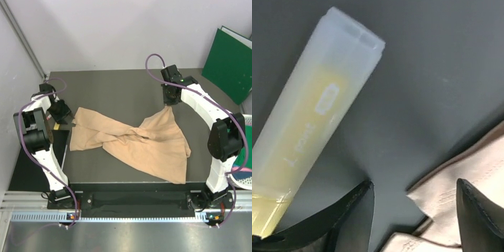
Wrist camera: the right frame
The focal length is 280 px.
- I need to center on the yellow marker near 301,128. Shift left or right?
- Left
